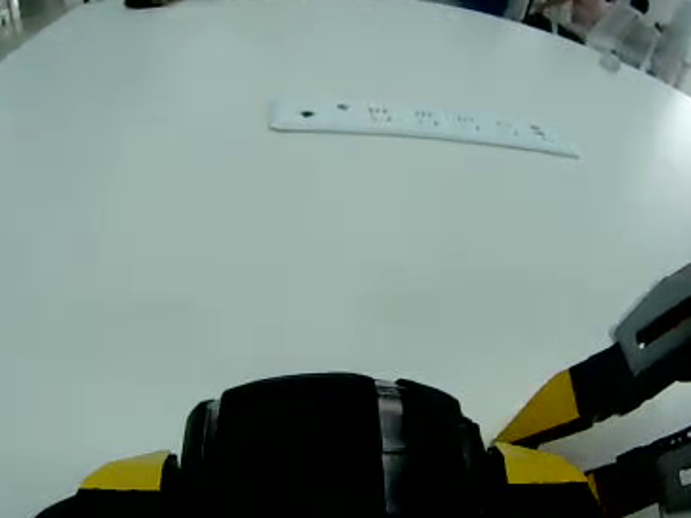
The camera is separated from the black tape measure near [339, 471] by 0.07 m.
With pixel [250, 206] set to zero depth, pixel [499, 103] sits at 0.16 m.
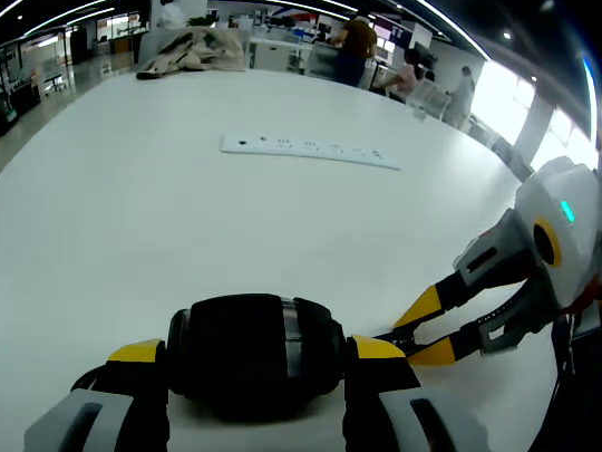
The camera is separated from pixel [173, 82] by 0.49 m.
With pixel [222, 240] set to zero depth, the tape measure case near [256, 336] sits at -0.13 m.
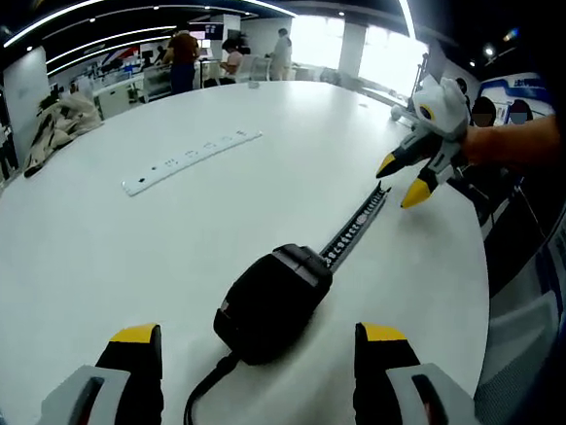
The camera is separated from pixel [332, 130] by 0.53 m.
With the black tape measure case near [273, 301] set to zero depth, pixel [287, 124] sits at 0.41 m.
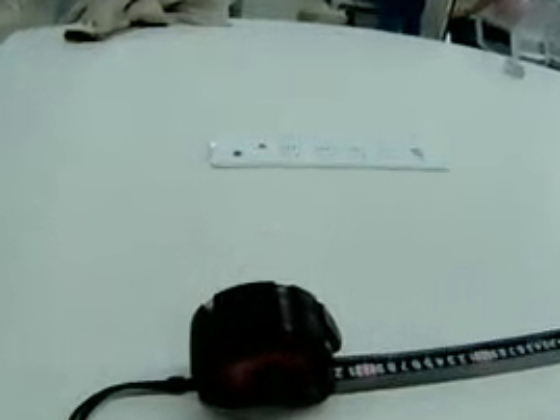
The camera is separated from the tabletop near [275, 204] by 0.44 m.
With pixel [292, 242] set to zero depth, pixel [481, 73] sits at 0.51 m.
